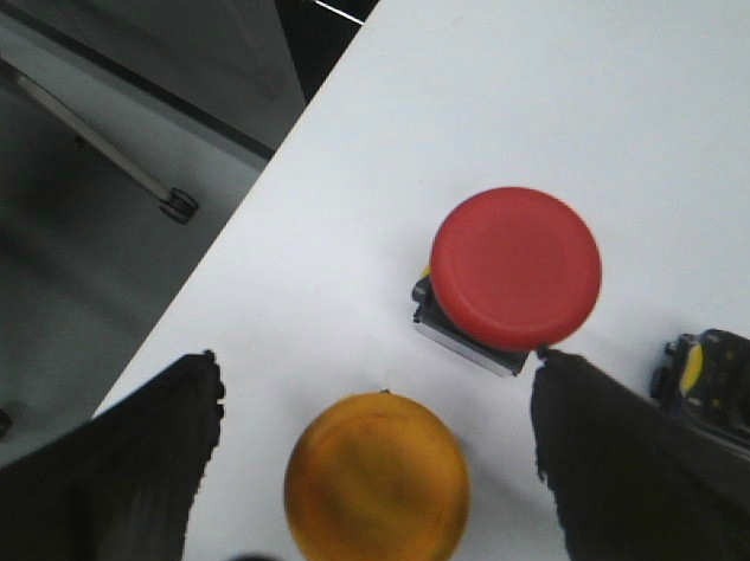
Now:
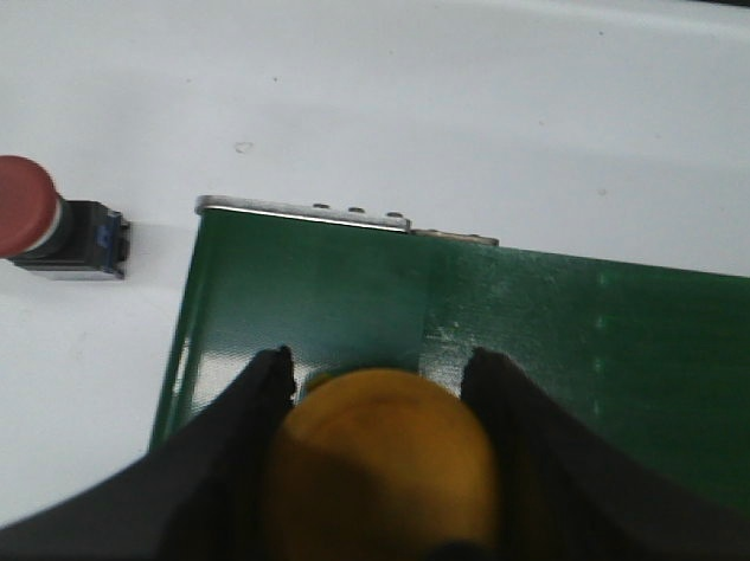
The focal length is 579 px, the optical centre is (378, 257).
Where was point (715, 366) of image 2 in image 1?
out of view
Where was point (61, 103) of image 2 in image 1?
[693, 176]
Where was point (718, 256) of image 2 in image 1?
out of view
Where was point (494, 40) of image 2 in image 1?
out of view
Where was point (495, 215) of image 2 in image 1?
out of view
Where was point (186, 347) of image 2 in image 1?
out of view
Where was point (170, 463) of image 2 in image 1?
on the gripper
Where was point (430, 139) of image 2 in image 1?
out of view
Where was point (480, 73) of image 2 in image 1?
out of view
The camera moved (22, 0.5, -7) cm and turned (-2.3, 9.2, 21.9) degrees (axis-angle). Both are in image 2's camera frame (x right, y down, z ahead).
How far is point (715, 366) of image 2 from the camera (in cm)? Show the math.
In image 1: out of view, so can't triangulate
Estimated depth ≈ 20.3 cm
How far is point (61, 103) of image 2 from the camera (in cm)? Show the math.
In image 1: (693, 176)
Lens distortion: small
Without the rotation = (693, 176) rotated by (2.3, -9.2, -21.9) degrees = (533, 70)
Parallax in x = 533 - 61 = 472 px
Pixels from centre = 533 - 378 = 155 px
Depth = (focal length * move right - pixels from centre * move ahead) / parallax = (579 * 22 - 155 * (-7)) / 472 = (12738 - (-1085)) / 472 = 13823 / 472 = 29.3 cm
